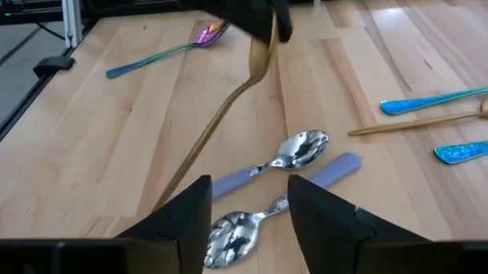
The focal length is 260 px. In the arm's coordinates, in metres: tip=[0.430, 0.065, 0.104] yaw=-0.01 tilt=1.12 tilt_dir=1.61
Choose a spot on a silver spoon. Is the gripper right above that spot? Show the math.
Silver spoon: pixel (235, 229)
Going straight down, the gripper lands at: (257, 269)
Offset right in the picture ≈ -0.016 m
Offset up in the picture ≈ 0.028 m
Picture right, in the arm's axes = (cos(yaw), sin(yaw)) = (cos(-0.01), sin(-0.01)) = (1.000, -0.010)
Picture up, in the arm's axes = (-sin(yaw), cos(yaw)) = (0.010, 1.000)
Move = offset right × picture right + offset up × picture up = -0.016 × (1.000, -0.010) + 0.028 × (0.010, 1.000) = (-0.016, 0.028) m
Target = tip + move = (0.430, 0.065) + (-0.016, 0.028) = (0.414, 0.093) m
Distance to move = √((-0.016)² + 0.028²) = 0.032 m
Lined up (within 0.02 m)? 0.032 ≥ 0.02, so no
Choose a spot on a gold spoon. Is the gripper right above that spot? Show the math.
Gold spoon: pixel (403, 125)
Going straight down, the gripper lands at: (257, 269)
Offset right in the picture ≈ 0.158 m
Offset up in the picture ≈ 0.131 m
Picture right, in the arm's axes = (cos(yaw), sin(yaw)) = (cos(-0.01), sin(-0.01)) = (1.000, -0.010)
Picture up, in the arm's axes = (-sin(yaw), cos(yaw)) = (0.010, 1.000)
Move = offset right × picture right + offset up × picture up = 0.158 × (1.000, -0.010) + 0.131 × (0.010, 1.000) = (0.159, 0.129) m
Target = tip + move = (0.430, 0.065) + (0.159, 0.129) = (0.589, 0.194) m
Distance to move = √(0.159² + 0.129²) = 0.205 m
Lined up (within 0.02 m)? 0.205 ≥ 0.02, so no
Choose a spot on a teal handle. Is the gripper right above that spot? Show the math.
Teal handle: pixel (122, 70)
Going straight down, the gripper lands at: (257, 269)
Offset right in the picture ≈ -0.179 m
Offset up in the picture ≈ 0.275 m
Picture right, in the arm's axes = (cos(yaw), sin(yaw)) = (cos(-0.01), sin(-0.01)) = (1.000, -0.010)
Picture up, in the arm's axes = (-sin(yaw), cos(yaw)) = (0.010, 1.000)
Move = offset right × picture right + offset up × picture up = -0.179 × (1.000, -0.010) + 0.275 × (0.010, 1.000) = (-0.176, 0.277) m
Target = tip + move = (0.430, 0.065) + (-0.176, 0.277) = (0.254, 0.342) m
Distance to move = √((-0.176)² + 0.277²) = 0.328 m
Lined up (within 0.02 m)? 0.328 ≥ 0.02, so no
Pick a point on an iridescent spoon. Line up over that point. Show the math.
Iridescent spoon: pixel (211, 33)
Going straight down, the gripper lands at: (257, 269)
Offset right in the picture ≈ -0.046 m
Offset up in the picture ≈ 0.331 m
Picture right, in the arm's axes = (cos(yaw), sin(yaw)) = (cos(-0.01), sin(-0.01)) = (1.000, -0.010)
Picture up, in the arm's axes = (-sin(yaw), cos(yaw)) = (0.010, 1.000)
Move = offset right × picture right + offset up × picture up = -0.046 × (1.000, -0.010) + 0.331 × (0.010, 1.000) = (-0.043, 0.331) m
Target = tip + move = (0.430, 0.065) + (-0.043, 0.331) = (0.387, 0.396) m
Distance to move = √((-0.043)² + 0.331²) = 0.334 m
Lined up before moving (within 0.02 m)? 0.334 ≥ 0.02, so no
